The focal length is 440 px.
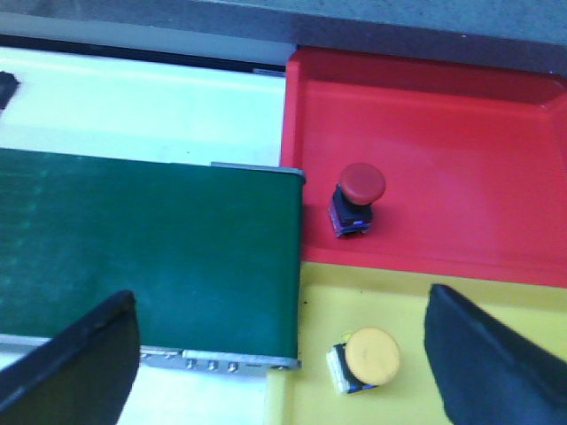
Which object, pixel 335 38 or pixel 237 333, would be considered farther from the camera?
pixel 335 38

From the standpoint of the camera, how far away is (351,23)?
424 millimetres

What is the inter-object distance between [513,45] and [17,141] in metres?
0.500

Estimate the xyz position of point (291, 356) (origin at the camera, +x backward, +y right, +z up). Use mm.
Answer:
(-297, 8, -105)

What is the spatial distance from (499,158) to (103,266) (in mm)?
406

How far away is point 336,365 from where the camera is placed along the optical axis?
0.344 m

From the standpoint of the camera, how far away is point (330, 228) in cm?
41.5

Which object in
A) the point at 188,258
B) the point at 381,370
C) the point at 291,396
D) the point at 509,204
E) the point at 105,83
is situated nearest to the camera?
the point at 381,370

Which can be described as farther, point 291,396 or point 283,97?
point 283,97

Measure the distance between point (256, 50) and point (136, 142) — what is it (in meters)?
0.164

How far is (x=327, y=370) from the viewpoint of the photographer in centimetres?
35.9

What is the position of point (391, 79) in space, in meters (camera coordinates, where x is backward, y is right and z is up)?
(-0.492, 0.124, 0.138)

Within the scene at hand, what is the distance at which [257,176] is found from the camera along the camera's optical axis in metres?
0.360

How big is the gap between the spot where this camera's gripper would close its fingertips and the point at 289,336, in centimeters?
19.6

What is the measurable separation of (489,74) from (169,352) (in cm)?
42.7

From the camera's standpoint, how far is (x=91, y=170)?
13.78 inches

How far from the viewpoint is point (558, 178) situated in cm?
46.7

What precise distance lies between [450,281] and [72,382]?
1.145 ft

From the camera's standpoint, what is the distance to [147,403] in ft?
1.108

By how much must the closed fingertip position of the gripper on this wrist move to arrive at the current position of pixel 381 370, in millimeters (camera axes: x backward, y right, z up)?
(-175, 64, -80)

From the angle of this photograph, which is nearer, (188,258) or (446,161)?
(188,258)

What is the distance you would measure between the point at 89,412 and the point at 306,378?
0.953 ft

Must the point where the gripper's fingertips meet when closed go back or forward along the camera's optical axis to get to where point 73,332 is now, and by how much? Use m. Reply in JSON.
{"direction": "back", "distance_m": 0.026}

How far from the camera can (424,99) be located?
1.647 feet

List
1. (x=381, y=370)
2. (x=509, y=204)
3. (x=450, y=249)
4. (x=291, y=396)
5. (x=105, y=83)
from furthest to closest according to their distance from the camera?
(x=105, y=83)
(x=509, y=204)
(x=450, y=249)
(x=291, y=396)
(x=381, y=370)

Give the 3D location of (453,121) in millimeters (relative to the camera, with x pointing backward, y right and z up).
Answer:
(-491, 193, 90)

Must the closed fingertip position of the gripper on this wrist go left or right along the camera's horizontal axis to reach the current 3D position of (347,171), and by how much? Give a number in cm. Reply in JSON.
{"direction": "right", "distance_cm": 5.2}
